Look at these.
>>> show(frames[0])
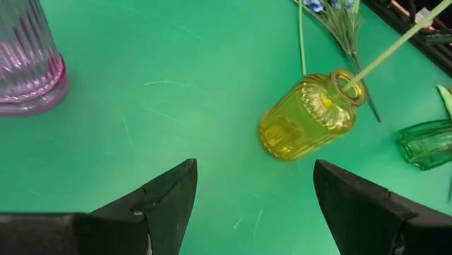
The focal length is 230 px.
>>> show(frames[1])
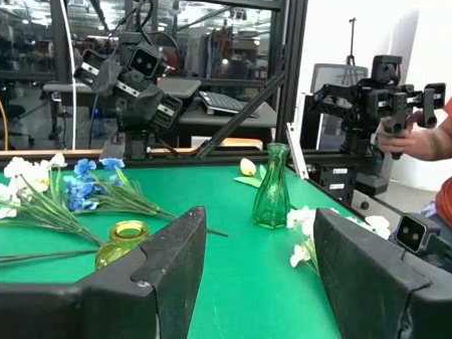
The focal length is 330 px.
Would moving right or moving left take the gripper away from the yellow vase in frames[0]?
left
